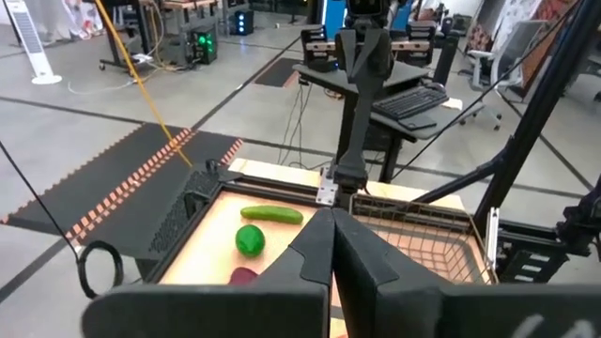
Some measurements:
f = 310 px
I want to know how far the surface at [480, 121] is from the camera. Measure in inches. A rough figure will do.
Around 145 inches.
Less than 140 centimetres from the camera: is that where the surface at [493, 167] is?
yes
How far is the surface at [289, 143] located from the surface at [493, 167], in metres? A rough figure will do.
They're about 2.27 metres apart.
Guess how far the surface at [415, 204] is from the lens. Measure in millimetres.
The surface at [415, 204] sits about 798 millimetres away.
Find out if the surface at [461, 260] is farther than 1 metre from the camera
no
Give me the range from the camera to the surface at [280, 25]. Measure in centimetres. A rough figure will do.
Approximately 642 centimetres.
